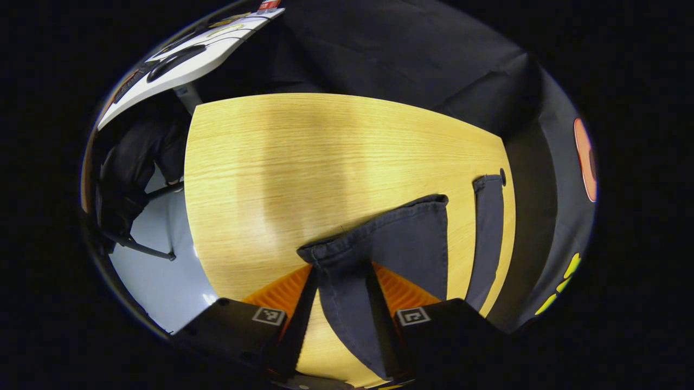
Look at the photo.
The point at <231, 298> is it farther from camera than the point at <433, 196>? Return a boolean.
False
closest to cam between the point at <360, 287> and the point at <362, 142>?
The point at <360, 287>
Would you say the point at <255, 296> or the point at <389, 123> is farther from the camera?
The point at <389, 123>
